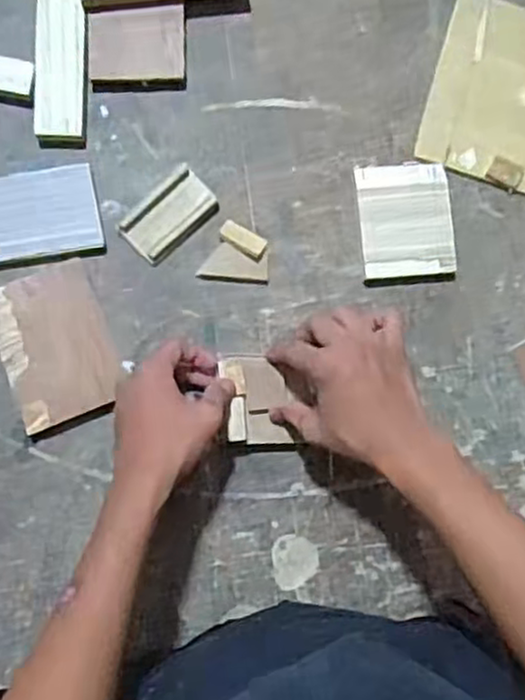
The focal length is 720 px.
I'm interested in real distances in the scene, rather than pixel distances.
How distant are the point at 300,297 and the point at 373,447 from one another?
7.23 inches

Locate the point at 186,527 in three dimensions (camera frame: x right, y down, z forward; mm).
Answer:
(-67, 156, 632)

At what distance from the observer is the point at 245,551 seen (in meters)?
0.64

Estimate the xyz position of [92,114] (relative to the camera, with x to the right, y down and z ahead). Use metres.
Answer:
(-0.152, -0.211, 0.641)

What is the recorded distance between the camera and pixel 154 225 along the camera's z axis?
64.3 cm

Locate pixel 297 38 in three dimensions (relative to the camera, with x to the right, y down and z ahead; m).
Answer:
(0.032, -0.290, 0.675)

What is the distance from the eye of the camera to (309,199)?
66.6cm

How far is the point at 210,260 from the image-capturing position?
64.8 centimetres

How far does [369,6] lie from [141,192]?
0.28 meters

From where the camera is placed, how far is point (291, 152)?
0.67 meters

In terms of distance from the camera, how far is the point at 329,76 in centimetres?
67.9

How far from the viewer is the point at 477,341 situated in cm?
67.7

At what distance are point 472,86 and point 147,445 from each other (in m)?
0.45

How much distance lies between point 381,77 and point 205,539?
1.498 ft

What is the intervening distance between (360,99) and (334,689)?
52.7 centimetres

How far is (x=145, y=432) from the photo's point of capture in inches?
21.03

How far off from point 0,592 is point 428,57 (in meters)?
0.62

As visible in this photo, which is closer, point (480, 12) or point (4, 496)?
point (4, 496)

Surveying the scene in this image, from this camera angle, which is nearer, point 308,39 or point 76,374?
point 76,374

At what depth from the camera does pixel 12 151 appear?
0.64m
